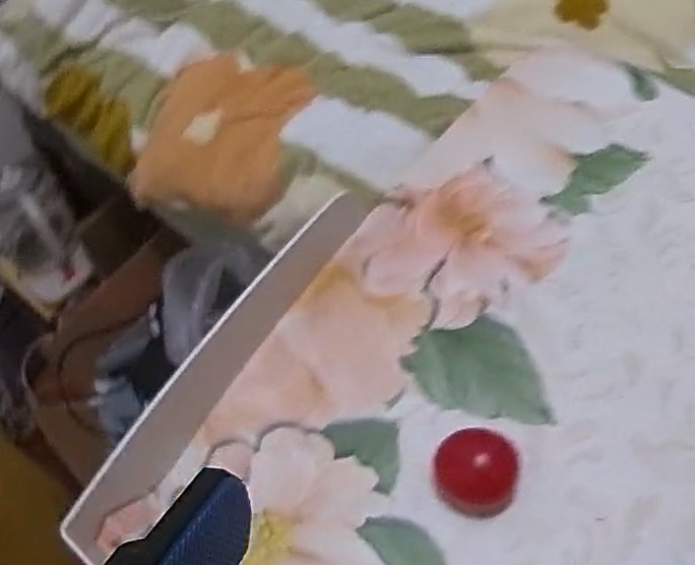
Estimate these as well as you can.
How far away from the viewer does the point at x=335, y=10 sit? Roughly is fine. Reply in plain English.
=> Depth: 76 centimetres.
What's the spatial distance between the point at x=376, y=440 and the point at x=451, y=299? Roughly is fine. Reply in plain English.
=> 8 centimetres
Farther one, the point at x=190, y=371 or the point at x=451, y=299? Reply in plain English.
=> The point at x=451, y=299 is further.
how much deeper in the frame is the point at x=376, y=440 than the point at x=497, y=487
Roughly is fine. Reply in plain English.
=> The gap is 4 centimetres.
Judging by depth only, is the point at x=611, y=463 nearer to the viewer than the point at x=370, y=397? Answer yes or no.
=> yes
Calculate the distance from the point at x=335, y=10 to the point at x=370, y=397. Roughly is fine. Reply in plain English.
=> They're about 64 centimetres apart.
